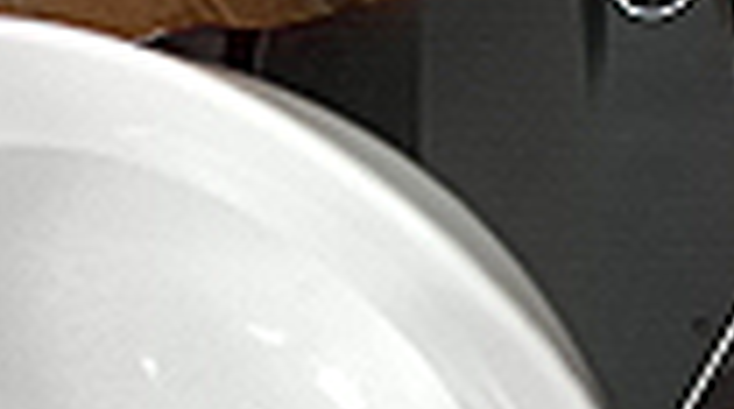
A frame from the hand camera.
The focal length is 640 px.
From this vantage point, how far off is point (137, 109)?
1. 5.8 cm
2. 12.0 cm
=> 2
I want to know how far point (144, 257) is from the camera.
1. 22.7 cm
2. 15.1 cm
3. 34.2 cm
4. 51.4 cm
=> 2
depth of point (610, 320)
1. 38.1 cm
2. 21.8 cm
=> 1
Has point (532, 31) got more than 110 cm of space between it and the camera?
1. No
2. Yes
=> 1
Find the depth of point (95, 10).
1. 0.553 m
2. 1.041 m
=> 2
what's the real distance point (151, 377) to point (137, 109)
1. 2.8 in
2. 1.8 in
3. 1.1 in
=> 1
